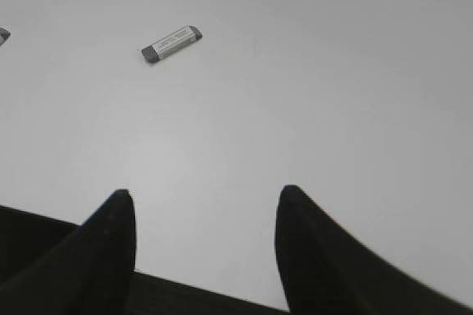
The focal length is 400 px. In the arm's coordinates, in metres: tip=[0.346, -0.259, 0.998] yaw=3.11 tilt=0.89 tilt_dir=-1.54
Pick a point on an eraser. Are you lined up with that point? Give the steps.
Eraser: at (188, 35)
Going straight down, the gripper lands at: (225, 289)
Offset right in the picture ≈ -0.029 m
Offset up in the picture ≈ 0.239 m
Picture right, in the arm's axes = (cos(yaw), sin(yaw)) = (cos(3.11), sin(3.11)) = (-1.000, 0.032)
Picture up, in the arm's axes = (-sin(yaw), cos(yaw)) = (-0.032, -1.000)
Move = offset right × picture right + offset up × picture up = -0.029 × (-1.000, 0.032) + 0.239 × (-0.032, -1.000) = (0.021, -0.240) m
Goal = tip + move = (0.346, -0.259) + (0.021, -0.240) = (0.367, -0.499) m
Length of the move = √(0.021² + (-0.240)²) = 0.241 m
Lined up (within 0.02 m)? 0.241 ≥ 0.02, so no
